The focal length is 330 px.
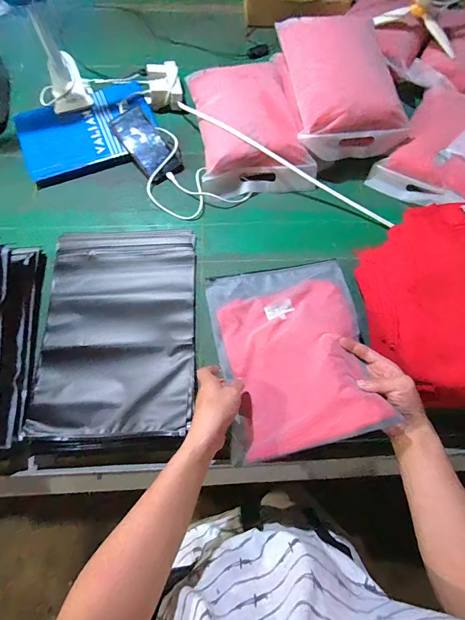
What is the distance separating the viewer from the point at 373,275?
600 millimetres

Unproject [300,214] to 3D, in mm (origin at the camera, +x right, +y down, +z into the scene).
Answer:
(145, -203, 706)

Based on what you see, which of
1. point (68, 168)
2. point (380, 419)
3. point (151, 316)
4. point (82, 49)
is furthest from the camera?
point (82, 49)

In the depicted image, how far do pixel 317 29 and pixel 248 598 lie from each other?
0.96 metres

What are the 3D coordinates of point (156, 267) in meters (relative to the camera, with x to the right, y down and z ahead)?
(-0.148, -0.082, 0.647)

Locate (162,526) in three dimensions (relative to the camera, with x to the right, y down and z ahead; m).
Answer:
(-0.077, 0.237, 0.365)

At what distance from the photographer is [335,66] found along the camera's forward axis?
66.5cm

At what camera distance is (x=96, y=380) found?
1.857ft

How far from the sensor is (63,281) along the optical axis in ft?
2.06

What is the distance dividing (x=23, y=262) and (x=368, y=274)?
0.61 m

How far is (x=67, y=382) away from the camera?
0.56 meters

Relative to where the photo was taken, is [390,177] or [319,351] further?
[390,177]

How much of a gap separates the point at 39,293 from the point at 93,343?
0.14 m

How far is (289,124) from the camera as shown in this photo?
690mm

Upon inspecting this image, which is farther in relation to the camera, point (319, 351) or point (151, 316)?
point (151, 316)

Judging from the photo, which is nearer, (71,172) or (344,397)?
(344,397)

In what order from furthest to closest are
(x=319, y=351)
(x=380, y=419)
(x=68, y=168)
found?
(x=68, y=168) > (x=319, y=351) > (x=380, y=419)

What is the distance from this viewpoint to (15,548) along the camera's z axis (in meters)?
1.29

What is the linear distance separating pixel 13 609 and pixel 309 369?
1.54 m

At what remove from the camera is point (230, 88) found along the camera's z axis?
2.314ft

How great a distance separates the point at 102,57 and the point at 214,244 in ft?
1.85

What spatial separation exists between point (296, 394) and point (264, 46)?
2.780 ft

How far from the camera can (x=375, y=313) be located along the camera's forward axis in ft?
1.95
